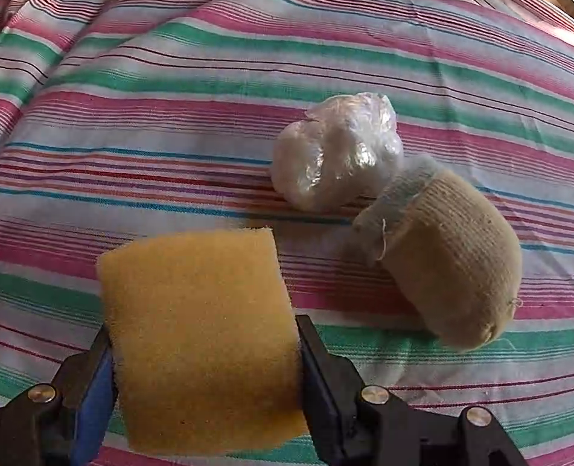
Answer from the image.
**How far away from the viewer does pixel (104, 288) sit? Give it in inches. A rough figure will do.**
4

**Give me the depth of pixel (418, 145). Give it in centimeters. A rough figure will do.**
20

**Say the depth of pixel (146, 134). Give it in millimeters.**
182

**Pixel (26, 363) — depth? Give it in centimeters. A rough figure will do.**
12

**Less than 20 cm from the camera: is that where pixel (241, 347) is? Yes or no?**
yes

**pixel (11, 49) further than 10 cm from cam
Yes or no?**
yes

